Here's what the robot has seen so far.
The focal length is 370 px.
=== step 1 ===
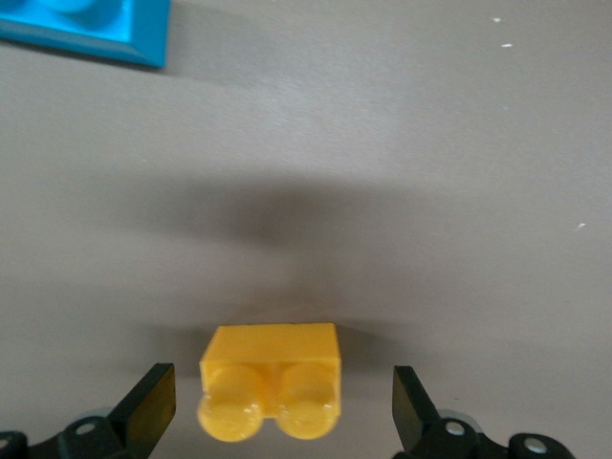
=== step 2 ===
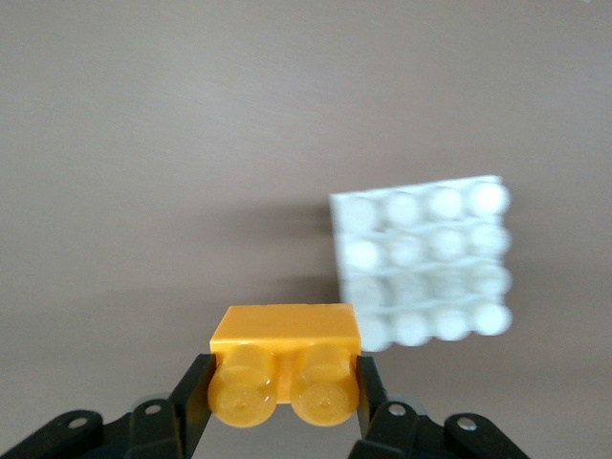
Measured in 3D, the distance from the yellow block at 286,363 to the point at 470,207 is 7.4 inches.
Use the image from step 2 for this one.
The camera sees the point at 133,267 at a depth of 11.3 inches.
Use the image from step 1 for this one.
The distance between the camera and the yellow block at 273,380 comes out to 7.0 inches.
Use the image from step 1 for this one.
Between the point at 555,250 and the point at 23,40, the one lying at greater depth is the point at 555,250.
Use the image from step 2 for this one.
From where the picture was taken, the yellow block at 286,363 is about 5.9 inches away.
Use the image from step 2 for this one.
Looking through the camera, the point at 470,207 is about 10.6 inches away.
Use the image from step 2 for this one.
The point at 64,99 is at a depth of 10.1 inches.
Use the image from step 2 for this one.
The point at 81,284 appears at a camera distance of 11.3 inches.
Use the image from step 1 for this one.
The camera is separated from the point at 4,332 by 7.7 inches.
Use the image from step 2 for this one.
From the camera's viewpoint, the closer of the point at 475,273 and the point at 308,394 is the point at 308,394.
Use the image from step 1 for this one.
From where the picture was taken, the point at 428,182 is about 7.1 inches away.
